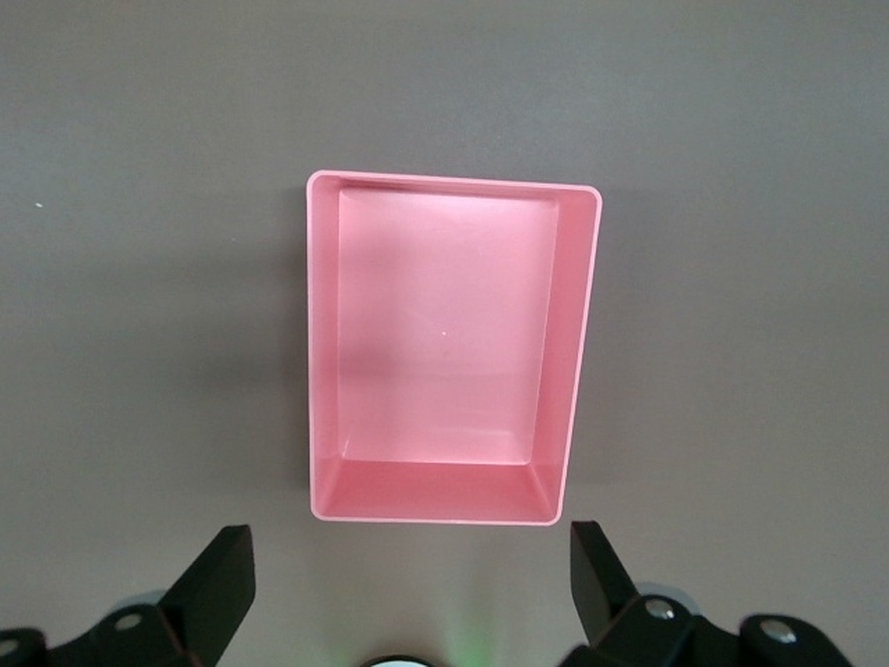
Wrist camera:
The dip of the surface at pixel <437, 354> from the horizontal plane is 1°.
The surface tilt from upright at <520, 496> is 3°.
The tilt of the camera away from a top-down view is 16°.
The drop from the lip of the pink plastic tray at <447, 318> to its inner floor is 9.3 cm.
